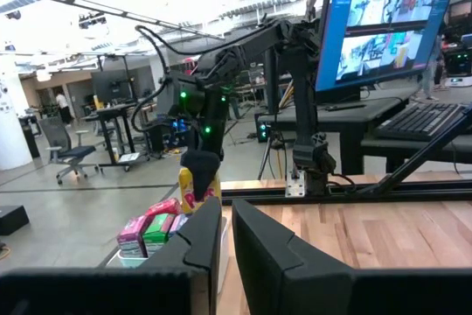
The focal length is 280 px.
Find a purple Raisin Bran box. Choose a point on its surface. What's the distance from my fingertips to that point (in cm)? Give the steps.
Where the fingertips would meet: at (226, 209), depth: about 11.0 cm
Purple Raisin Bran box: at (130, 240), depth: about 48.4 cm
Forward = object depth - fingertip depth = 48.4 - 11.0 = 37.4 cm
Right of the fingertips: about -12.9 cm
Down from the fingertips: about 11.9 cm
Distance = sqrt(forward^2 + right^2 + down^2) = sqrt(37.4^2 + (-12.9)^2 + 11.9^2) = 41.3 cm
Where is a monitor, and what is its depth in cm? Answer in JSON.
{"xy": [381, 31], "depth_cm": 84.0}
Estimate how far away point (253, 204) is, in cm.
72.6
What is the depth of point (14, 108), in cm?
430.6
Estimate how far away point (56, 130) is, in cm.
347.8
